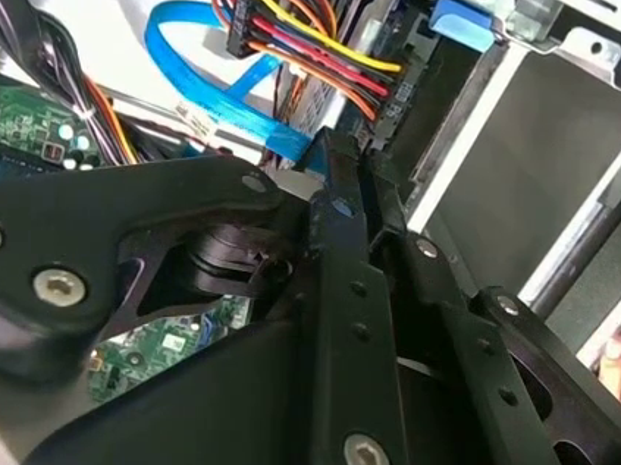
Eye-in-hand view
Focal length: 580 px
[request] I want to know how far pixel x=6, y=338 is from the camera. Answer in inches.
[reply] around 2.6 inches
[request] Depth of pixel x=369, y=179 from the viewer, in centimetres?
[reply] around 15.0 centimetres
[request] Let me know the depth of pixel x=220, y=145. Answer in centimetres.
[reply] around 27.6 centimetres
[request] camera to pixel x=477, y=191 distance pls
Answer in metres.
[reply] around 0.282 metres
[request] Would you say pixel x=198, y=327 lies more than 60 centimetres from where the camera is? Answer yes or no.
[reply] no
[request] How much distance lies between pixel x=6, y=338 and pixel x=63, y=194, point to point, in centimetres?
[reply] around 2.6 centimetres
